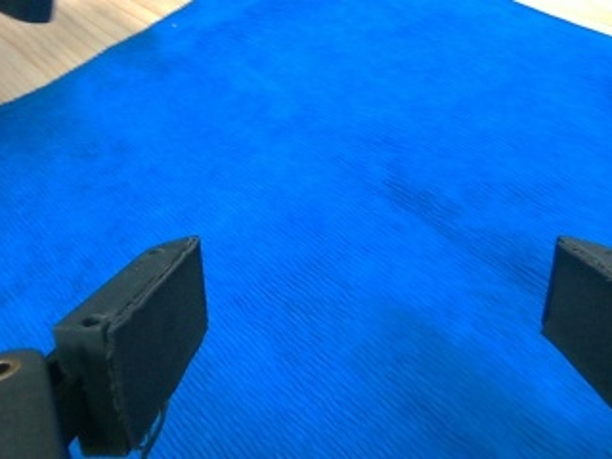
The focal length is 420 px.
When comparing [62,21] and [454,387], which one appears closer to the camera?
[454,387]

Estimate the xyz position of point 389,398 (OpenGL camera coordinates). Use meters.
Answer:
(0.027, -0.055, -0.133)

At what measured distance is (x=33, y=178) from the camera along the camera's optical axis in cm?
20.7

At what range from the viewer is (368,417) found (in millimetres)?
131

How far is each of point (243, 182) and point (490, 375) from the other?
0.125 meters

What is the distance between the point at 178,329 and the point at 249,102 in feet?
0.500

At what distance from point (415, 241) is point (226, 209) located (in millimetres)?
81

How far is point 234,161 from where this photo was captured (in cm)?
19.4

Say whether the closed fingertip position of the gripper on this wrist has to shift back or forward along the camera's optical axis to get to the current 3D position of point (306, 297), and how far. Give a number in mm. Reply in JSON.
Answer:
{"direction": "forward", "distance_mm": 44}

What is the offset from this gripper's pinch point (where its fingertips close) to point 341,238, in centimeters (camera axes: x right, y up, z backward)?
(-0.4, 0.5, -5.4)

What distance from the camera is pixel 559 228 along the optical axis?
15.2cm

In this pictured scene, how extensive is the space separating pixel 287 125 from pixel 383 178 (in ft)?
0.184

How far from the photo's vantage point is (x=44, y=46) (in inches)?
10.49

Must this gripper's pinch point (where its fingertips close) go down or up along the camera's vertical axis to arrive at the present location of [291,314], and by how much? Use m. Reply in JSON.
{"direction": "down", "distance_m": 0.023}

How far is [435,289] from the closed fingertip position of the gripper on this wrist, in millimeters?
49

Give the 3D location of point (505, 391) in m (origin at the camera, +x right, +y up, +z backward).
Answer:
(0.064, -0.052, -0.128)

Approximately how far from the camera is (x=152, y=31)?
0.843ft

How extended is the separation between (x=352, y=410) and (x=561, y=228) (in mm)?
104

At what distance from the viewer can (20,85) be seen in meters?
0.249

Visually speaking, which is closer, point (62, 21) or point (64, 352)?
point (64, 352)

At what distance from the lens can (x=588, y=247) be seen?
0.264 feet

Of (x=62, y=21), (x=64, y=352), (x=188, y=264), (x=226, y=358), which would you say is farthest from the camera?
(x=62, y=21)

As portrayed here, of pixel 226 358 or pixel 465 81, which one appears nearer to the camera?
pixel 226 358

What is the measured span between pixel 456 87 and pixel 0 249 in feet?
0.717

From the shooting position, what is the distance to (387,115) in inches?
7.64

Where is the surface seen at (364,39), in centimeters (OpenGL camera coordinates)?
(3.2, 10.4, -22.5)

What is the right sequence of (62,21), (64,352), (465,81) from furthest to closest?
(62,21) → (465,81) → (64,352)
